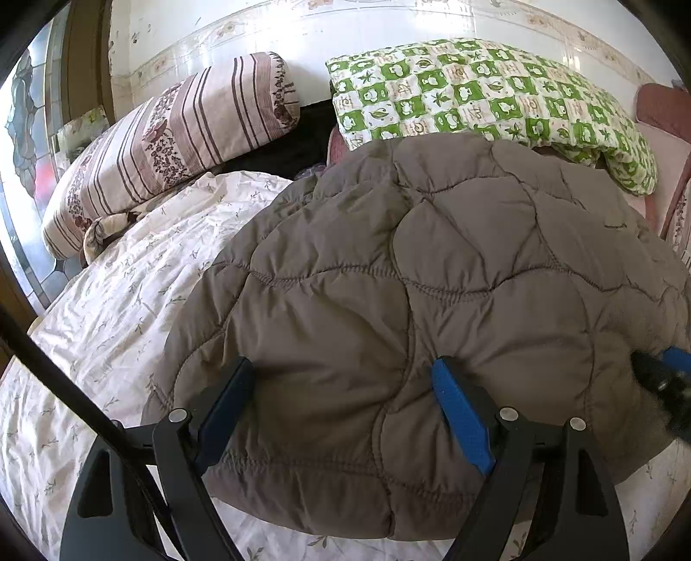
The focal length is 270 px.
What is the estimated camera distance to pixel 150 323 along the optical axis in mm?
228

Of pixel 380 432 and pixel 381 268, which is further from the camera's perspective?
pixel 381 268

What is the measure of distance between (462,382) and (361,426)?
4.4 centimetres

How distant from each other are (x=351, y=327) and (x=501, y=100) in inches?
15.07

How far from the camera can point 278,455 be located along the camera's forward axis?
0.305 ft

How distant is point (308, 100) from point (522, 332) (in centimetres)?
72.5

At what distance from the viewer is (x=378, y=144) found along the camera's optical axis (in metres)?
0.222

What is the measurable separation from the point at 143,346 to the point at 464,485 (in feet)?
0.900

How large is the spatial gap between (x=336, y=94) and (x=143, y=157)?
380mm

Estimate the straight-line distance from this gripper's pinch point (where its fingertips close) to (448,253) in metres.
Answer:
0.077

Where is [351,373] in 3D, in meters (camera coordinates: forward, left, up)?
(0.109, -0.003, -0.036)

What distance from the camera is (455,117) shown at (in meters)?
0.293

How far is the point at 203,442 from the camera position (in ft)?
0.202

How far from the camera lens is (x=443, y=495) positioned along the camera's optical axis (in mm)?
76

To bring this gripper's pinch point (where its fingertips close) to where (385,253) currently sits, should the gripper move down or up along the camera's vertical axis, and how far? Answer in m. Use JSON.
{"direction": "up", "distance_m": 0.054}

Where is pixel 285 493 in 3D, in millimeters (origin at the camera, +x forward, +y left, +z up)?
(84, 24, -85)

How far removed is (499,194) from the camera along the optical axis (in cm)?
14.7

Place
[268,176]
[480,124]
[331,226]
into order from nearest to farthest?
[331,226]
[480,124]
[268,176]

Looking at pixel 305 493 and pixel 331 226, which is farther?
pixel 331 226

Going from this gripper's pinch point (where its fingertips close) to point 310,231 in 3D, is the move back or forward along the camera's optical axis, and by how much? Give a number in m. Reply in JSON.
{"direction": "forward", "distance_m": 0.033}

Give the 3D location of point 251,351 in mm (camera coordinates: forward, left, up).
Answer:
(123, 45, -31)

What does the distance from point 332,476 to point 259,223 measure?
17.3cm

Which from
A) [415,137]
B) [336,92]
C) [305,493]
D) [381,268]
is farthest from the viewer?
[336,92]

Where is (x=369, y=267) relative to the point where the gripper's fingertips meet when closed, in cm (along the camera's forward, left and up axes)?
(0.8, -1.3, 4.6)

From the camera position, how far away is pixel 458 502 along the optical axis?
2.85 inches

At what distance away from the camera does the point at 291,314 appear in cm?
13.0

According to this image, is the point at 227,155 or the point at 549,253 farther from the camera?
the point at 227,155
